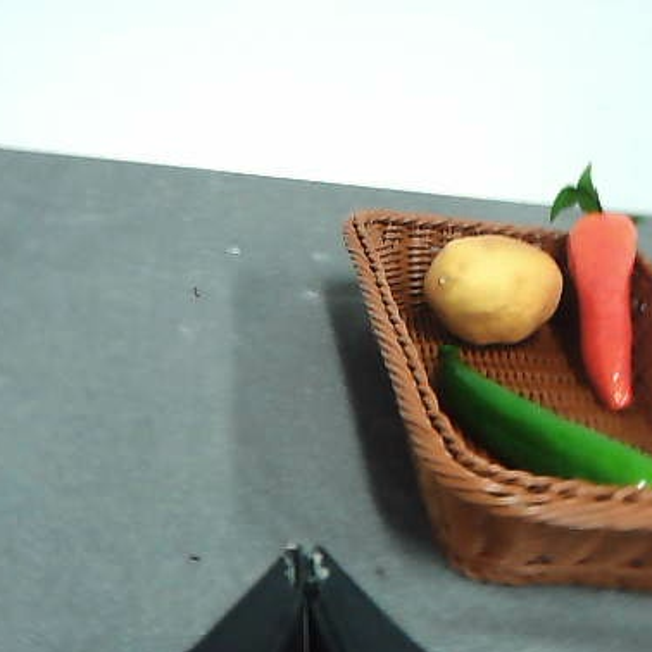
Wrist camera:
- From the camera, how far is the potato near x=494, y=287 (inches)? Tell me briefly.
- The range from the camera to the potato near x=494, y=287 is 16.8 inches.
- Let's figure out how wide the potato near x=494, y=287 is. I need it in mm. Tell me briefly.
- A gripper closing on the potato near x=494, y=287 needs an opening of about 80 millimetres.
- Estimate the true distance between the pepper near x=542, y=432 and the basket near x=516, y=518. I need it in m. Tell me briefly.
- Going straight from the pepper near x=542, y=432 to the basket near x=516, y=518 covers 0.093 metres.
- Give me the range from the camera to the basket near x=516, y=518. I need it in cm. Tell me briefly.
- Seen from the camera, the basket near x=516, y=518 lies at a depth of 25.9 centimetres.
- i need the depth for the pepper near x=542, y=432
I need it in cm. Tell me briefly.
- The distance between the lens and the pepper near x=542, y=432 is 34.2 centimetres.
